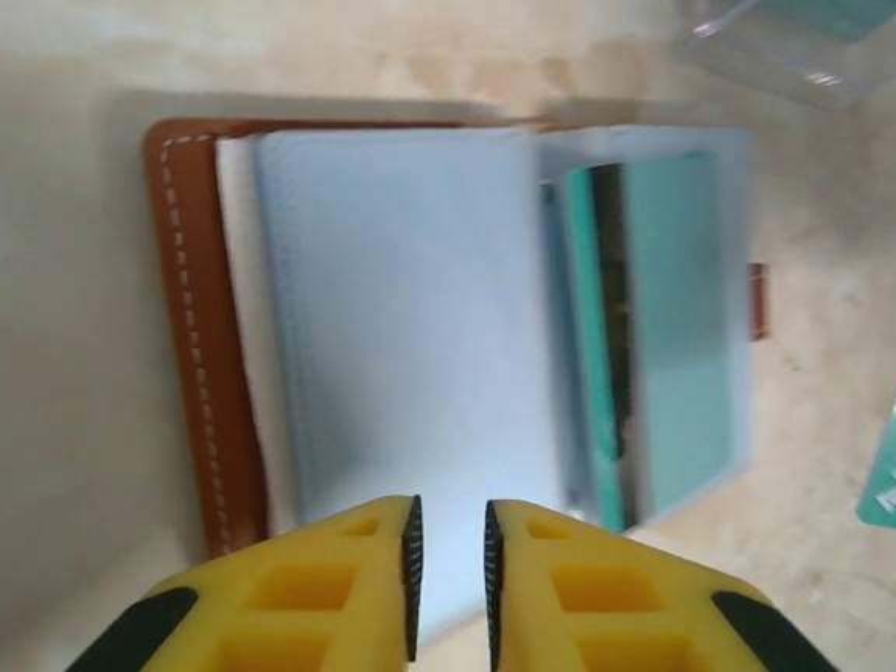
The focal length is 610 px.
- As seen in the picture, which way should the gripper move horizontally to make room between itself and the reddish-brown card holder at x=196, y=330?
Options: right | left
- right
- Which way in the image should the gripper move, vertically, to back off from the reddish-brown card holder at x=196, y=330? Reply with up or down.
Options: down | up
- down
